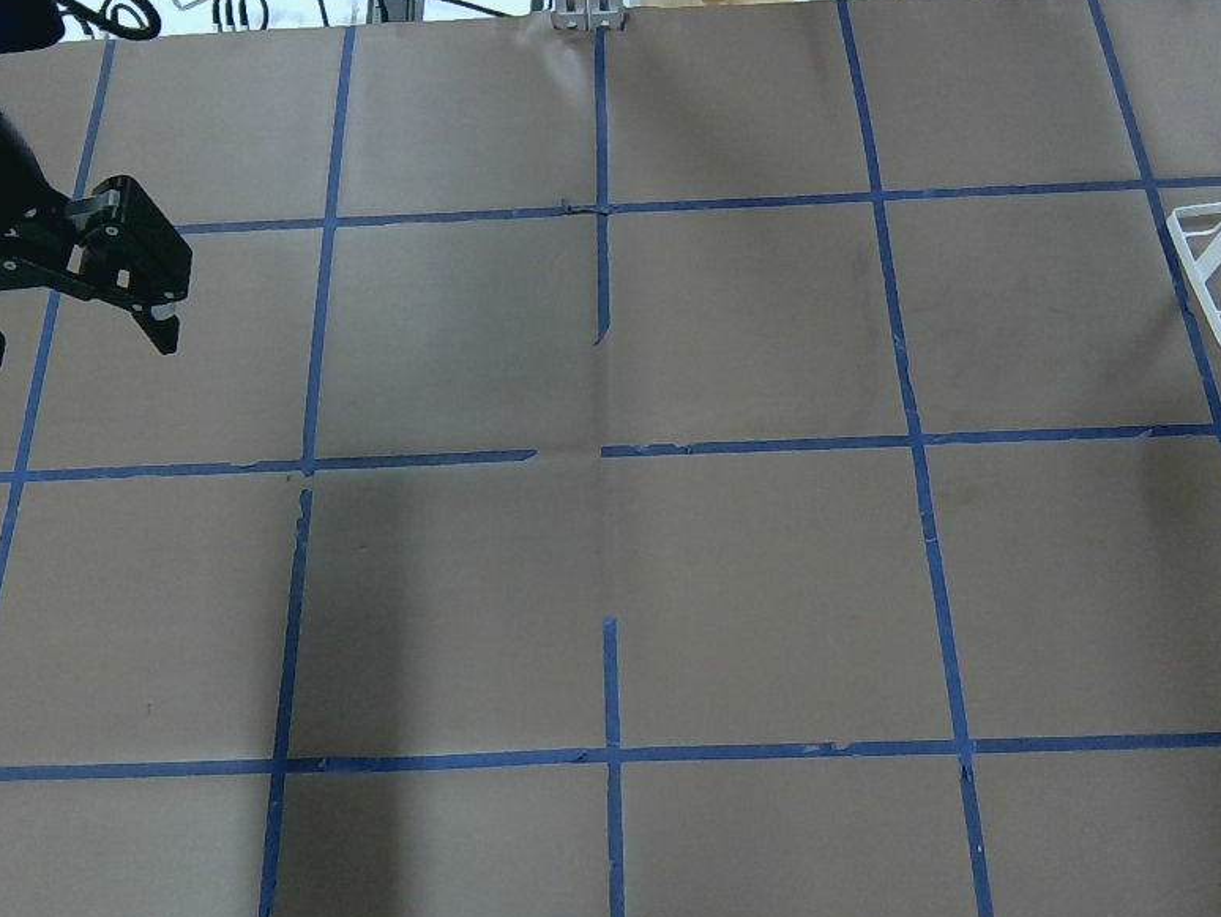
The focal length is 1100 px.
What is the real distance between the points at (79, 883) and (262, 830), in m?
0.130
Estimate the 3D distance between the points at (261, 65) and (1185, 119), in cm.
86.6
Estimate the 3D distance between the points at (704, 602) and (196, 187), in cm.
60.9
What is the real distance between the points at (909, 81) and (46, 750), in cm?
92.2
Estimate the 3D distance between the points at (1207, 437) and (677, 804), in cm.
50.3
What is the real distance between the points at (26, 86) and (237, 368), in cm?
41.7
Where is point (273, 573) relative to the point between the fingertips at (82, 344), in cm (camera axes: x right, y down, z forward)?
1.5, 14.5, 29.6
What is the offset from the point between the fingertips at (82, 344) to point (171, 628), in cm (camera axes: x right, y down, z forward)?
-5.7, 18.5, 27.5
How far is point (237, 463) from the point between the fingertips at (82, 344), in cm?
34.3
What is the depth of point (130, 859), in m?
0.773
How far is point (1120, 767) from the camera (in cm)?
76.6
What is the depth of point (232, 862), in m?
0.770
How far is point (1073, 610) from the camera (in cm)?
80.9
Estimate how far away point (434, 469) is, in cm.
88.6
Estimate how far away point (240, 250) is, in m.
0.989
